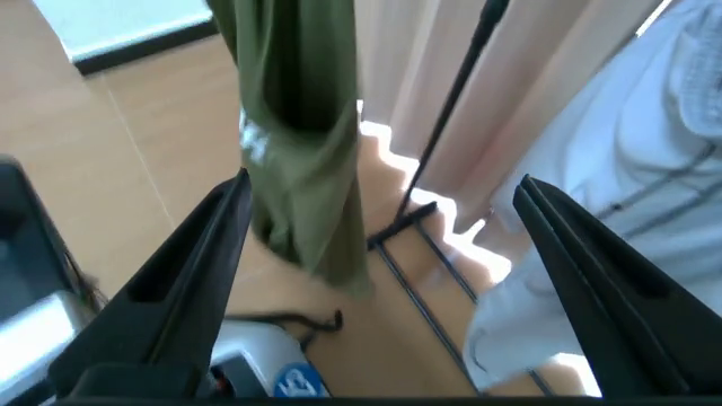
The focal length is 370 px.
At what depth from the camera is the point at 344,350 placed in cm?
103.1

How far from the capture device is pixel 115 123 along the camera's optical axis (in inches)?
52.73

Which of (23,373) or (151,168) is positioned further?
(151,168)

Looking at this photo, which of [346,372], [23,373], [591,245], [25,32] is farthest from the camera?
[25,32]

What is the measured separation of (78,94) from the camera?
1.392 m

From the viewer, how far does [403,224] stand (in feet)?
3.910

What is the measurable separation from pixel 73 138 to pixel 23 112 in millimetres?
245

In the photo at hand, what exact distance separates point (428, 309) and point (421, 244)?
0.204 meters

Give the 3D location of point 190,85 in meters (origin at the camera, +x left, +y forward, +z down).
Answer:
(0.666, 1.435, -0.468)

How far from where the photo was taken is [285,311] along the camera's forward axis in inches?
41.96

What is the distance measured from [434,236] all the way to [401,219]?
0.121m

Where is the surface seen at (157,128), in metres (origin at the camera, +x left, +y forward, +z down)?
(0.742, 1.339, -0.279)

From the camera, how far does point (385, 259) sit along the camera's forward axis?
1.138 m

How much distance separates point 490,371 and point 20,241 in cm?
76.5

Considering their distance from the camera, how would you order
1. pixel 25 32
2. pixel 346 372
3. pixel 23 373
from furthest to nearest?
pixel 25 32 → pixel 346 372 → pixel 23 373

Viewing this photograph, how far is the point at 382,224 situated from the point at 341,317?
323 mm

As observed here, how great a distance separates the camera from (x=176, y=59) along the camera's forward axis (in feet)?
4.891

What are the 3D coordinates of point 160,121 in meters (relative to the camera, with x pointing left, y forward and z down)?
(0.737, 1.353, -0.307)

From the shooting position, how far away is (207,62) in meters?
1.486

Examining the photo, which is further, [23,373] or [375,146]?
[375,146]

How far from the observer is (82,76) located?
1.434 meters

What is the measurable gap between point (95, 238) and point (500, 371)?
1.197 m

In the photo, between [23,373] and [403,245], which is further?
[403,245]
